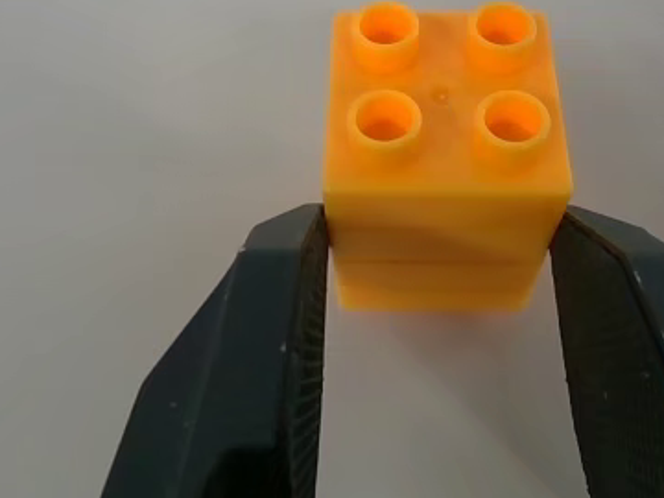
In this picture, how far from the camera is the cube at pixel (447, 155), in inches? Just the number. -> 3.6
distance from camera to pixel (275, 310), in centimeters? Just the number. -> 7.1
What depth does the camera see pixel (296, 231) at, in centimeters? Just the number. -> 8.8
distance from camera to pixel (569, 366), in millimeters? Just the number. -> 89
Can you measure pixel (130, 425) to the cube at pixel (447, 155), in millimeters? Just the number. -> 49
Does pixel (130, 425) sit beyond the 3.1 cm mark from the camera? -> Yes.
